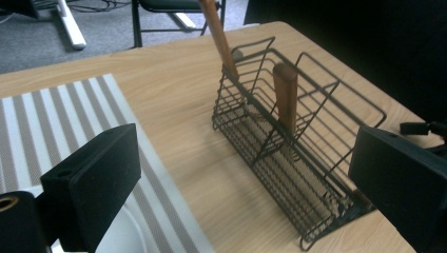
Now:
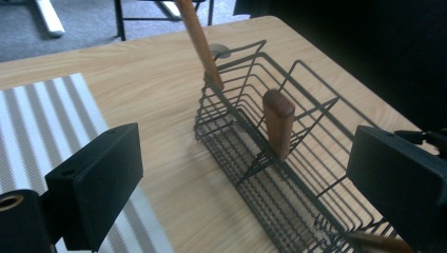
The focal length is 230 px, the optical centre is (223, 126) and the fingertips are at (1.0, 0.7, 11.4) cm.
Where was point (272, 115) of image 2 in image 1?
[279, 81]
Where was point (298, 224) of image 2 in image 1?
[314, 198]
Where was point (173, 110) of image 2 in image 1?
[192, 104]
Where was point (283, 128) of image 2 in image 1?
[289, 93]
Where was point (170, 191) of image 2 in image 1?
[191, 172]
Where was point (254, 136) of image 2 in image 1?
[269, 118]
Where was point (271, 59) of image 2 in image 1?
[280, 54]
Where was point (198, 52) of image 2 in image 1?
[217, 46]
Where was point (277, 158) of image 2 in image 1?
[288, 132]
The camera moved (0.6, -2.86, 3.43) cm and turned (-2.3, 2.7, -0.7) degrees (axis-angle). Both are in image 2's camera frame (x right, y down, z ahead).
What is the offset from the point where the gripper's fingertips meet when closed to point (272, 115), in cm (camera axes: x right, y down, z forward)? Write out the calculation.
In image 1: (279, 81)
Lens distortion: small
Corrected for the turn = (279, 81) rotated by (2.3, -2.7, 0.7) degrees = (269, 72)
Parallax in y = 72 - 115 = -43 px
Pixels from centre = 72 - 126 = -54 px
Depth = (focal length × move down - pixels from centre × move ahead) / parallax = (230 × (-2.86) - (-54) × 3.43) / (-43) = (-657.8 - (-185.22)) / (-43) = -472.58 / (-43) = 11.0 cm
Right of the camera = (x - centre x) × depth / focal length = (272 - 223) × 11.0 / 230 = 2.3 cm
Down from the camera = (y - centre y) × depth / focal length = (115 - 126) × 11.0 / 230 = -0.5 cm
Offset = (right, down, depth) - fingertips = (2.3, -0.5, 11.0) - (1.0, 0.7, 11.4) = (1.3, -1.2, -0.4) cm
Between the fingers? maybe
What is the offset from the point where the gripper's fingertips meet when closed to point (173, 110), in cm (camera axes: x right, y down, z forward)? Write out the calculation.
In image 1: (192, 104)
Lens distortion: small
Corrected for the turn = (192, 104) rotated by (2.3, -2.7, 0.7) degrees = (181, 94)
Parallax in y = 94 - 110 = -16 px
Pixels from centre = 94 - 126 = -32 px
Depth = (focal length × move down - pixels from centre × move ahead) / parallax = (230 × (-2.86) - (-32) × 3.43) / (-16) = (-657.8 - (-109.76)) / (-16) = -548.04 / (-16) = 34.3 cm
Right of the camera = (x - centre x) × depth / focal length = (173 - 223) × 34.3 / 230 = -7.5 cm
Down from the camera = (y - centre y) × depth / focal length = (110 - 126) × 34.3 / 230 = -2.4 cm
Offset = (right, down, depth) - fingertips = (-7.5, -2.4, 34.3) - (1.0, 0.7, 11.4) = (-8.5, -3.1, 22.9) cm
Between the fingers? no
